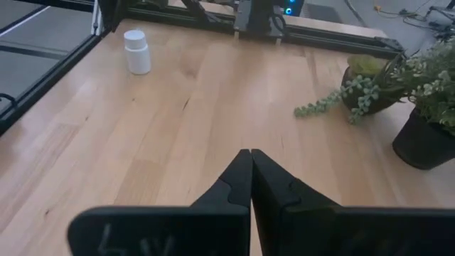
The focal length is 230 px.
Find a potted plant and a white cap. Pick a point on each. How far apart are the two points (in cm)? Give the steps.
Potted plant: at (424, 141), depth ≈ 32.3 cm
White cap: at (135, 35), depth ≈ 39.8 cm
Offset in the image plane ≈ 47.3 cm
Depth offset = 39.8 − 32.3 = 7.5 cm
Straight-line distance = √(offset in the image plane² + depth offset²) = √(47.3² + 7.5²) = 47.9 cm
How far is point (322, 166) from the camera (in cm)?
33.8
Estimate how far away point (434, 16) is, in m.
3.29
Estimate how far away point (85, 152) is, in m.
0.31
